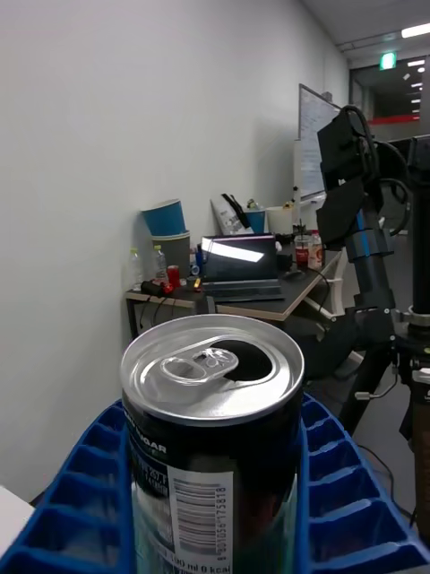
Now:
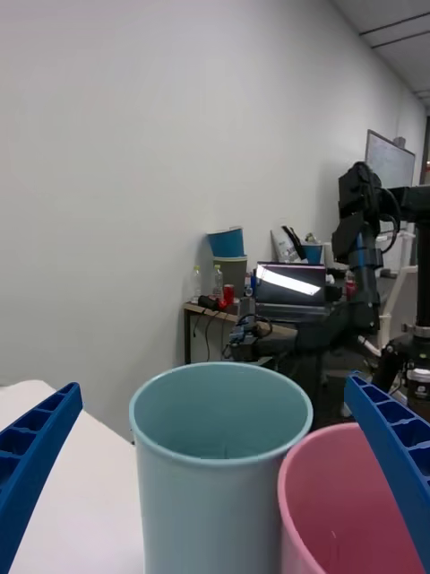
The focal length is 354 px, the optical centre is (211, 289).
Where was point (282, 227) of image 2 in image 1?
[222, 195]
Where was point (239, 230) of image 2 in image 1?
[178, 203]
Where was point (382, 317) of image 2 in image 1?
[333, 281]
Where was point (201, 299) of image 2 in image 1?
[143, 285]
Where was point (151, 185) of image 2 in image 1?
[67, 159]
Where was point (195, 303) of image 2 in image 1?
[138, 291]
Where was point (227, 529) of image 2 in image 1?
out of view
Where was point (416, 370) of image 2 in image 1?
[422, 370]
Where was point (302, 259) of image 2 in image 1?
[246, 228]
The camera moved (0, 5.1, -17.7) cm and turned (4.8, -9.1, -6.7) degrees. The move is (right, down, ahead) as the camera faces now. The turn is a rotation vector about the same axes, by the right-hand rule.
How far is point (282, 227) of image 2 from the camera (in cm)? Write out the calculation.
Match in image 1: (222, 195)
Lens distortion: small
Without the rotation = (222, 195) rotated by (-4.8, 9.1, 6.7) degrees = (287, 230)
Parallax in x = 287 - 282 = 5 px, too small to triangulate
Estimated depth ≈ 256.1 cm
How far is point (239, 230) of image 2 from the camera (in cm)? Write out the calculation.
Match in image 1: (178, 203)
Lens distortion: small
Without the rotation = (178, 203) rotated by (-4.8, 9.1, 6.7) degrees = (243, 234)
Parallax in x = 243 - 239 = 4 px, too small to triangulate
Estimated depth ≈ 190.7 cm
